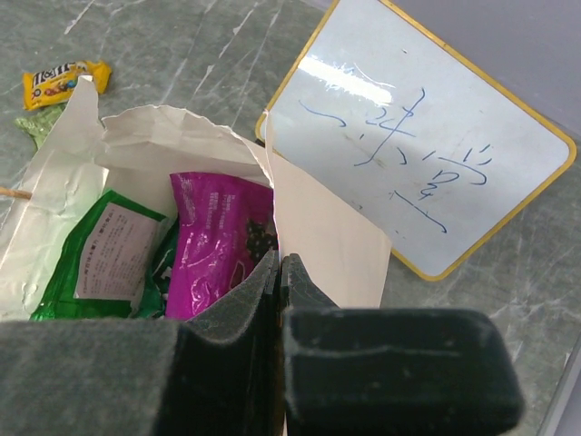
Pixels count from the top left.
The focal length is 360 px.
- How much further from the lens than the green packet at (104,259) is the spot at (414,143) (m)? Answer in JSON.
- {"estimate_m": 0.126}
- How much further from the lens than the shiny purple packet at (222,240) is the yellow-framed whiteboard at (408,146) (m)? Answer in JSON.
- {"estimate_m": 0.107}
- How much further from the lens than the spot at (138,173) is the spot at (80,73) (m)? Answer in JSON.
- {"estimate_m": 0.207}
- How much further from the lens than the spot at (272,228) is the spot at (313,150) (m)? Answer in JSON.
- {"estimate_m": 0.113}
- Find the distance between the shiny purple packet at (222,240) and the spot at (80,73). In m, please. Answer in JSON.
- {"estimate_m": 0.378}
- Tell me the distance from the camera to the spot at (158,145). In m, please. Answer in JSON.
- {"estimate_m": 0.261}
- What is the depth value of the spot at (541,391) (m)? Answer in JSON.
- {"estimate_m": 0.429}
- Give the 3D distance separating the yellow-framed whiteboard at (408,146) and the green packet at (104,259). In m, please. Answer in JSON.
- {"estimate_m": 0.322}
